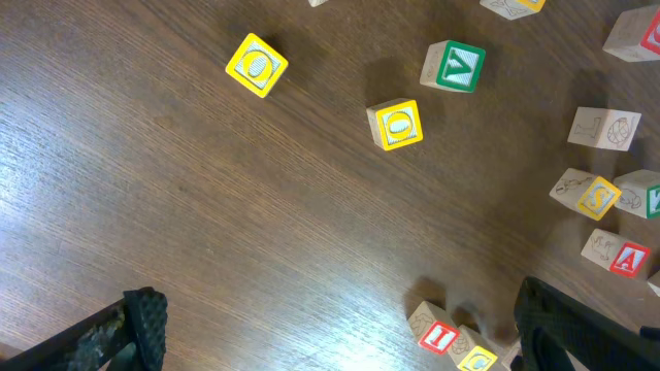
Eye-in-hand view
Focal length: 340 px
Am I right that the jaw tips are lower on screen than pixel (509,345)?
no

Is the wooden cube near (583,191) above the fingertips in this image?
yes

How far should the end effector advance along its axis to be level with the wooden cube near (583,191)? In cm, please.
approximately 17.7 cm

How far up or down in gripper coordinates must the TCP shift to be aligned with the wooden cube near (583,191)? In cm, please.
down by 5.4 cm

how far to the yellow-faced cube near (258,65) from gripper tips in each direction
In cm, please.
left by 4.7 cm; up by 4.7 cm; forward by 16.0 cm

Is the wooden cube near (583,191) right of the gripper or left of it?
right

